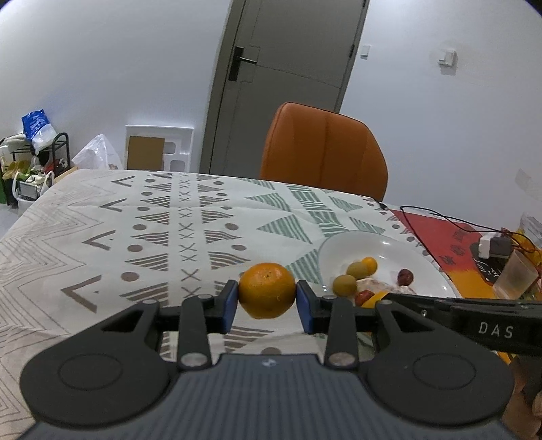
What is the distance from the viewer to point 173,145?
1.49 m

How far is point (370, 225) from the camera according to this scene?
44.9 centimetres

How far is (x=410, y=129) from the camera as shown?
101.4cm

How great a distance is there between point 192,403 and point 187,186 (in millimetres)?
404

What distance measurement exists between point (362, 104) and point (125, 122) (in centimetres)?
151.4

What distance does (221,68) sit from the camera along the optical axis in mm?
1303

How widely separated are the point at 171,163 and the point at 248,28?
3.319 ft

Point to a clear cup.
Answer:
[515, 278]

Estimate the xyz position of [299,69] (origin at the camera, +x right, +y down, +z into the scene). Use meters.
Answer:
(0.203, -1.022, 1.402)

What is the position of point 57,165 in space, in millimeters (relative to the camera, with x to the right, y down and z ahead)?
(-1414, -411, 1208)

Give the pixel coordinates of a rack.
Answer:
(37,159)

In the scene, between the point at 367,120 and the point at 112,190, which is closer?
the point at 112,190

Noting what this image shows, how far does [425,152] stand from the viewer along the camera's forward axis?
934 mm

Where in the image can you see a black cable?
(440, 216)

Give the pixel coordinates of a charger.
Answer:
(491,245)

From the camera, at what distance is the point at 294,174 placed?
2.363 feet

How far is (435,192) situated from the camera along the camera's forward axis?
2.931ft

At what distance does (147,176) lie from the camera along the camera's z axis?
16.30 inches

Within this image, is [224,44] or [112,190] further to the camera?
[224,44]

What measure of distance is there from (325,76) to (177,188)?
151.5cm

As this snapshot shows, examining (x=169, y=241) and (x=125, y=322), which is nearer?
(x=125, y=322)

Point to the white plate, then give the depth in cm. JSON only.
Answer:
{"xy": [437, 281], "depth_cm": 29.1}

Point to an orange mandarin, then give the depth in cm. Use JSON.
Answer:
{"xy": [267, 290], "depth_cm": 13.2}
